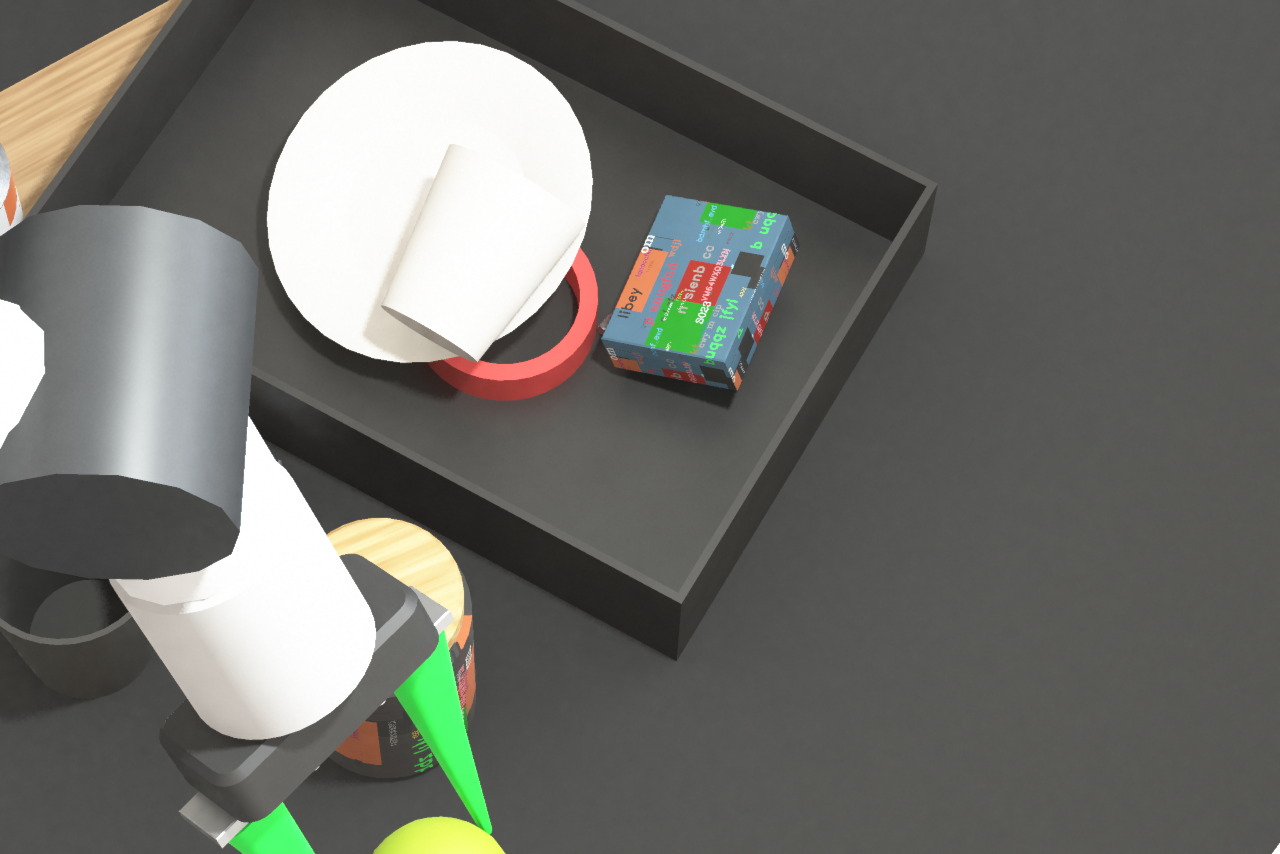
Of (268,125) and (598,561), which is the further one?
(268,125)

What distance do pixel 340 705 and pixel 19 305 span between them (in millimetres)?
208

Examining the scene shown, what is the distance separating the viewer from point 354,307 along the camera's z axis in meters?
1.90

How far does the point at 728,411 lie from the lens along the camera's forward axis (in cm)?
191.0

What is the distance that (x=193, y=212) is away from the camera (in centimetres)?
195.1

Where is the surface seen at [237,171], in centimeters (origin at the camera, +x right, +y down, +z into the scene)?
(-20.8, -13.2, 196.1)

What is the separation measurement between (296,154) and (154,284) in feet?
2.32

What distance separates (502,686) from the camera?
185.0cm

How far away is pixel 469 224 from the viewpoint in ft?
5.96

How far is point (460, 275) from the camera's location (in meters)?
1.82

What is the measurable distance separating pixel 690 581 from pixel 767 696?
9.0 cm

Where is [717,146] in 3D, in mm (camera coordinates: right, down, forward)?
(40, -145, 1966)

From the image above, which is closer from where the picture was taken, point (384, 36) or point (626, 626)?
point (626, 626)

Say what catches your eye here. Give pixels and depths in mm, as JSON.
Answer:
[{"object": "box", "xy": [701, 292], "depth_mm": 1883}]

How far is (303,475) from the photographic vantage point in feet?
6.22

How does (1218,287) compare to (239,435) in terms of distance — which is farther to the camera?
(1218,287)

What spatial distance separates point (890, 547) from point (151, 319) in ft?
2.38

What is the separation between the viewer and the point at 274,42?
1.99 metres
